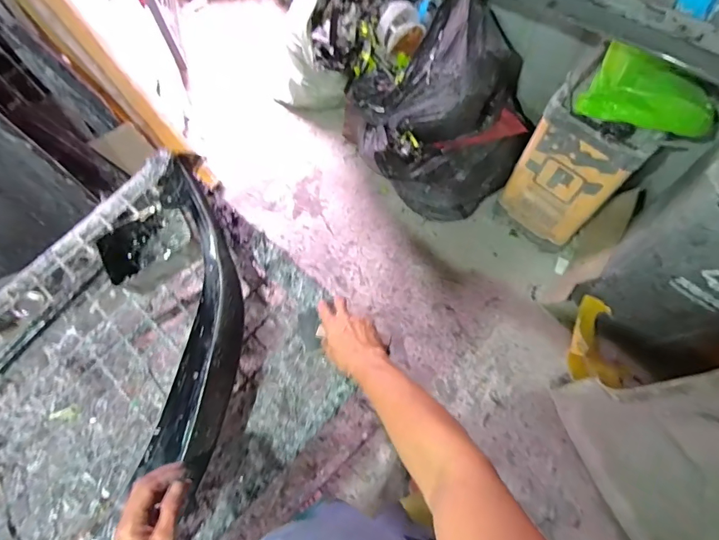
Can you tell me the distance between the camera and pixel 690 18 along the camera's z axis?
746 millimetres

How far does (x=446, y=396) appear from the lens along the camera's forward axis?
149.5 cm

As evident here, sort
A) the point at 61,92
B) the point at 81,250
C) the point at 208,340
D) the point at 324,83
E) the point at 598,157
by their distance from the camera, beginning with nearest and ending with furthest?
the point at 208,340
the point at 81,250
the point at 598,157
the point at 61,92
the point at 324,83

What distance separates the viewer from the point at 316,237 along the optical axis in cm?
176.3

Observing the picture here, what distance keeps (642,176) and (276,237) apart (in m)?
1.49

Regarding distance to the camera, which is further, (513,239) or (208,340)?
(513,239)

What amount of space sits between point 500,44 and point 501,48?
0.02 metres

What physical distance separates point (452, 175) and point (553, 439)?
1.00 meters

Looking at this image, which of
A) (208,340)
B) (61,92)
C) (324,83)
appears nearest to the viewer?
(208,340)

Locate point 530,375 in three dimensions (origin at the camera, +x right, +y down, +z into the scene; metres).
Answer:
(0.620, 0.380, 1.523)

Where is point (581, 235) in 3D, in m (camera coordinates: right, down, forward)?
(0.874, -0.138, 1.660)

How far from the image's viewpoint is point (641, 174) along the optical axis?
1.68m

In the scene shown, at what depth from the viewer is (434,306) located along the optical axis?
5.329ft

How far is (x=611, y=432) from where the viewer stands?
4.173 feet

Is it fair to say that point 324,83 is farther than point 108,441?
Yes

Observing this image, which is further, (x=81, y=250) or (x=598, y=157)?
(x=598, y=157)

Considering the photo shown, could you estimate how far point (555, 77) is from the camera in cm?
159.2

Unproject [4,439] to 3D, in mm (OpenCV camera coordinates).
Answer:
(-597, 284, 706)

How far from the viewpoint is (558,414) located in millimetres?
1443

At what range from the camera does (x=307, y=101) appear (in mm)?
1961

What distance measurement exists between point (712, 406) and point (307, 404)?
1002 millimetres

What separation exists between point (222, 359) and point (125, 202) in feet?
1.44

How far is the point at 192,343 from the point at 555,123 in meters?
1.18
